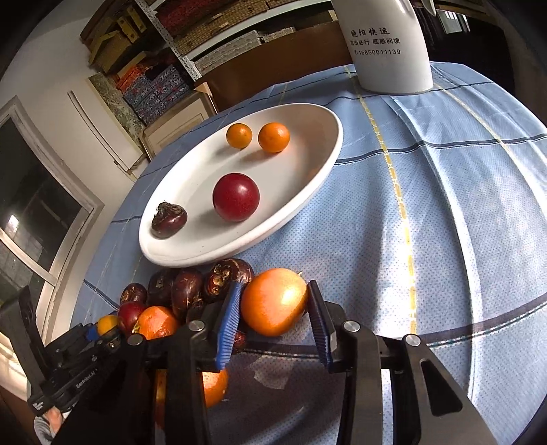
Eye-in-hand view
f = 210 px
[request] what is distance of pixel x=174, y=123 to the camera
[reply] 108.4 centimeters
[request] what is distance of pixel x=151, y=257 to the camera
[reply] 16.6 centimeters
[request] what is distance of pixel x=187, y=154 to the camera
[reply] 30.1 centimeters
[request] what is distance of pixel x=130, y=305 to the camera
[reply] 15.4 centimeters
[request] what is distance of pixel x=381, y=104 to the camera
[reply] 22.9 centimeters
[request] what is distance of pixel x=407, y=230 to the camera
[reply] 12.2 centimeters
